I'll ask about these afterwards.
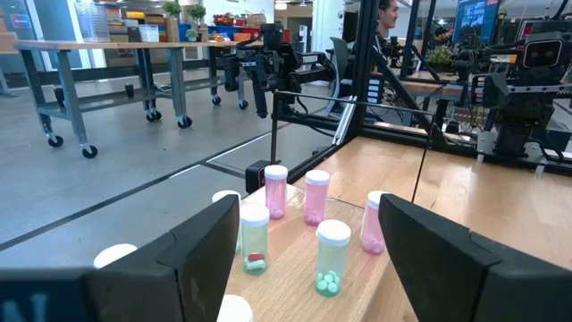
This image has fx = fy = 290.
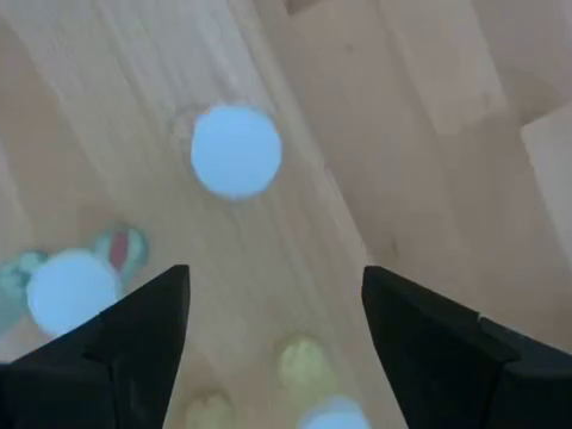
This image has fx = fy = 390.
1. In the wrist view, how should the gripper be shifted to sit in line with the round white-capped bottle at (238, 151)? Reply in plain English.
In the wrist camera view, aligning the jaws with the round white-capped bottle at (238, 151) takes a move of 14 mm to the left and 34 mm up.
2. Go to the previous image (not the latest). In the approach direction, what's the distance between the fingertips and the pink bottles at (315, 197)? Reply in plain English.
The forward distance from the fingertips along the tool axis to the pink bottles at (315, 197) is 199 mm.
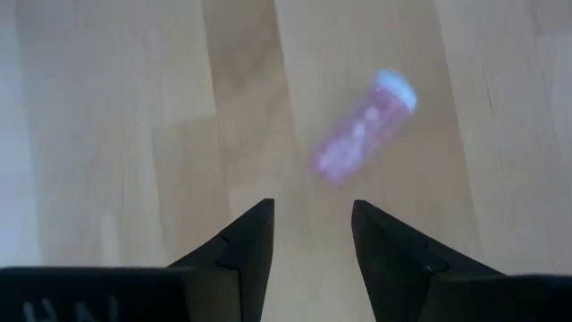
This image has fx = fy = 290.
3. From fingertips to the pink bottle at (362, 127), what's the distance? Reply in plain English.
Measured from the fingertips, the pink bottle at (362, 127) is 81 mm away.
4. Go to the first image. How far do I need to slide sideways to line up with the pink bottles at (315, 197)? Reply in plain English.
For the fingers to line up with the pink bottles at (315, 197), the hand should shift 21 mm to the right.
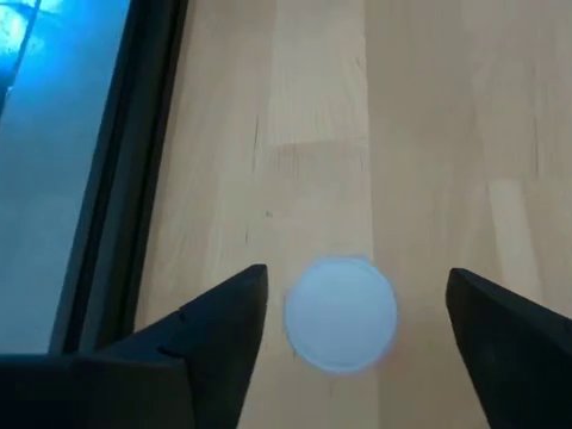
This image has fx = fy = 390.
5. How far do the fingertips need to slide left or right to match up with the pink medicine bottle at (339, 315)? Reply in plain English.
The left/right gap between the gripper fingers and the pink medicine bottle at (339, 315) measures 6 mm to the left.
